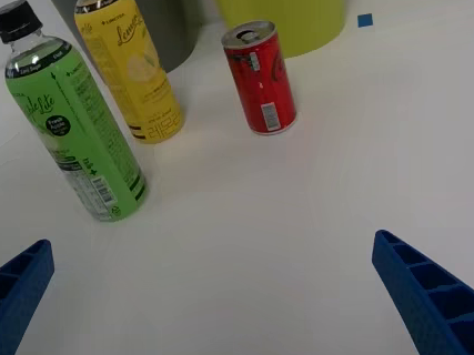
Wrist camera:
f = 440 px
Length of the can @ [261, 78] (longest side)?
(A) 22.3 cm
(B) 11.3 cm
(C) 44.1 cm
(D) 5.7 cm
=> (B)
How far should the jaws open to grab the can @ [261, 78]?
(A) 10.1 cm
(B) 5.0 cm
=> (B)
Find the depth of the table @ [281, 297].
(A) 53.4 cm
(B) 9.3 cm
(C) 16.6 cm
(D) 29.8 cm
=> (D)
